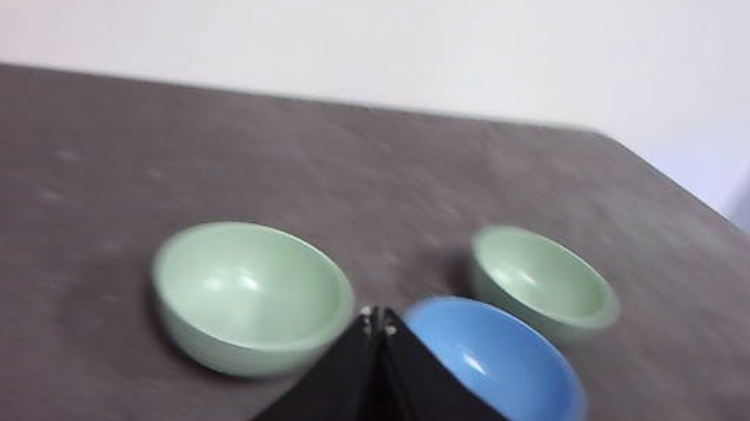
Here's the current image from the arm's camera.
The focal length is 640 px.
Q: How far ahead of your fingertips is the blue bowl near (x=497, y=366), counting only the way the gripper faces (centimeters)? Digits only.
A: 33.3
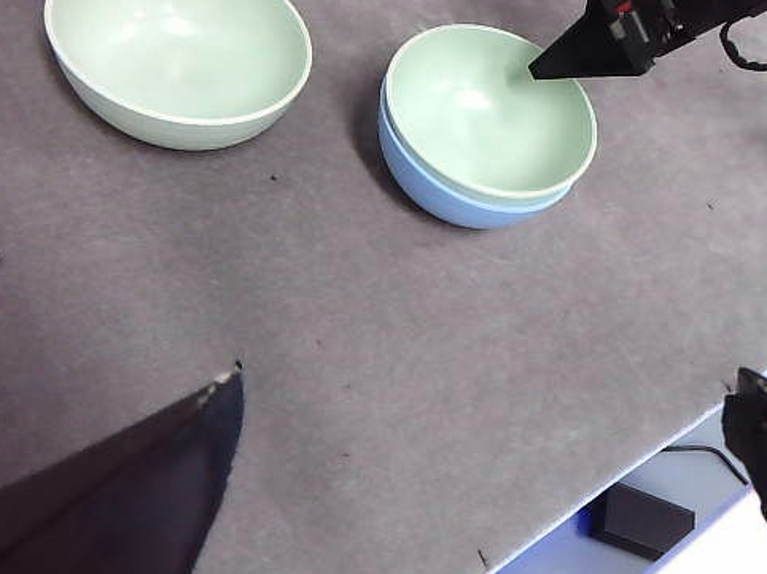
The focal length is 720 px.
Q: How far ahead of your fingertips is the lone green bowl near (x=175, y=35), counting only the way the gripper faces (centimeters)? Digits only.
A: 36.1
